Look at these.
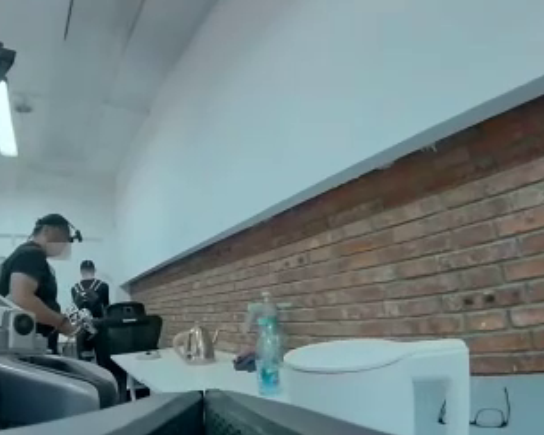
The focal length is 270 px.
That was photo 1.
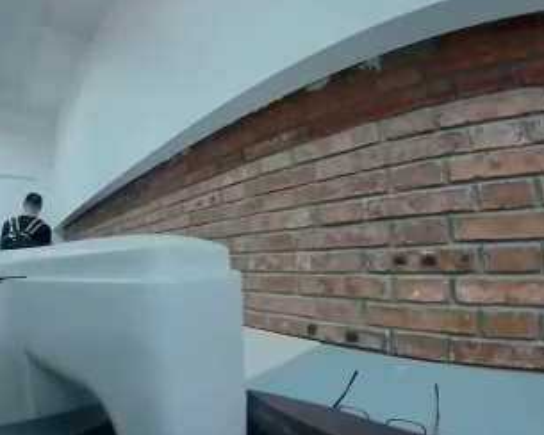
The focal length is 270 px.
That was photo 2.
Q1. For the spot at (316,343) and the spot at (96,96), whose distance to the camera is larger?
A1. spot at (96,96)

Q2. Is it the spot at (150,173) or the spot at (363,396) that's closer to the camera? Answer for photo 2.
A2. spot at (363,396)

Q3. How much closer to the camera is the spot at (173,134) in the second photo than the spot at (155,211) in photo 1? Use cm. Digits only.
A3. 124.4

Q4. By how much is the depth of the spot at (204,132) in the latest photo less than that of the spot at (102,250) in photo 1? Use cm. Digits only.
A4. 223.7

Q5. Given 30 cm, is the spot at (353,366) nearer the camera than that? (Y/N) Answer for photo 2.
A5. N

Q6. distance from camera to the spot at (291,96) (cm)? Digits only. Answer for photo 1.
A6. 110.6

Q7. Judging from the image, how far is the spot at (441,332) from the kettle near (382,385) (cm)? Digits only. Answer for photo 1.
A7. 65.6

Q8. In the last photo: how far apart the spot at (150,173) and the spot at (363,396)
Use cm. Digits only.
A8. 129.4

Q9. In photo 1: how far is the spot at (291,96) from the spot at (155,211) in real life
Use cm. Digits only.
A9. 156.9

